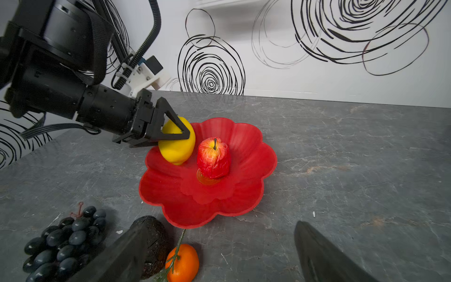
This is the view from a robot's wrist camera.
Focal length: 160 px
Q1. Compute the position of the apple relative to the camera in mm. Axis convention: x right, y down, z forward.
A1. -12, 25, 279

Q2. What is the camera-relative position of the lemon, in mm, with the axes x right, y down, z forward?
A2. -80, 17, 286

